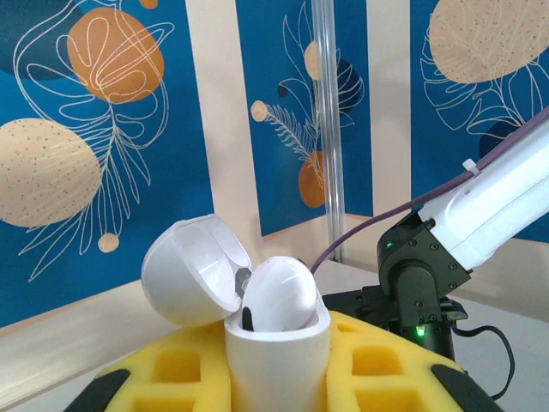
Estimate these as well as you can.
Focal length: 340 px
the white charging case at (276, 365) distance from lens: 0.057 metres
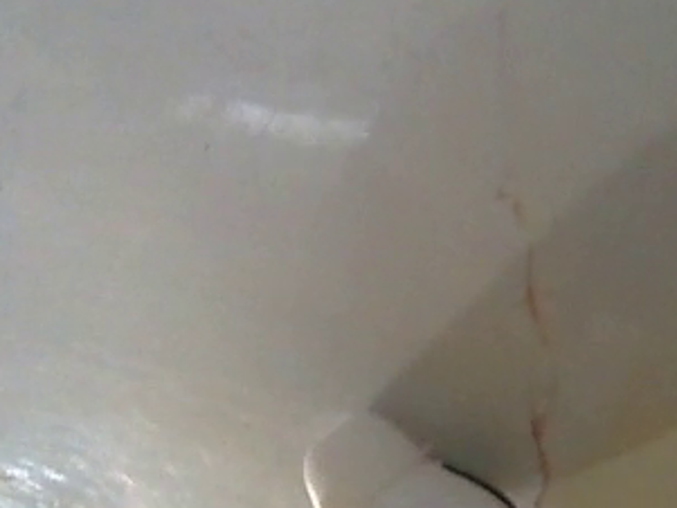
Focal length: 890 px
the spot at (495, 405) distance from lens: 0.085 metres
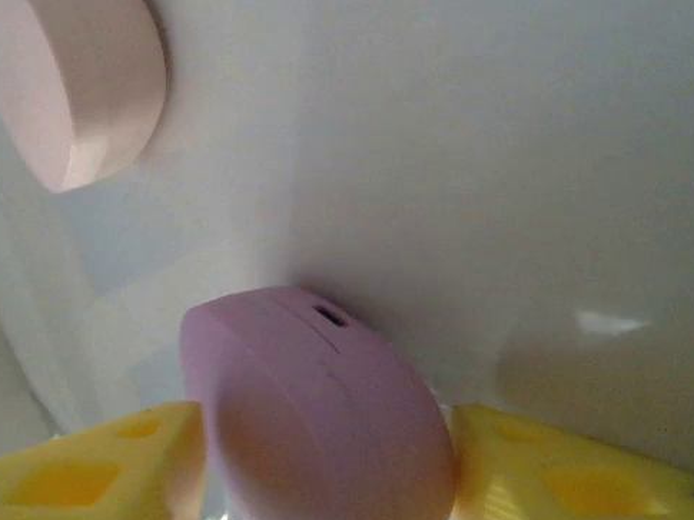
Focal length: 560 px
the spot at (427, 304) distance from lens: 0.090 metres
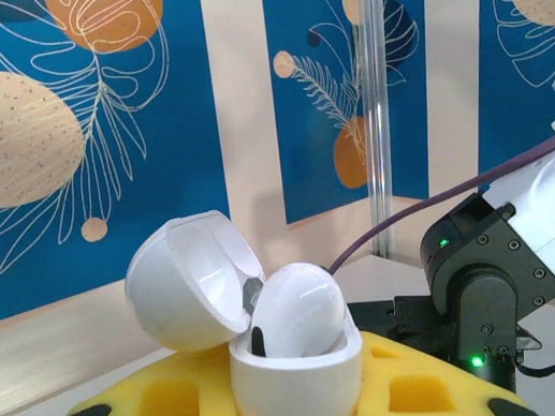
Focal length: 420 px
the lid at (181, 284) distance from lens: 0.063 metres
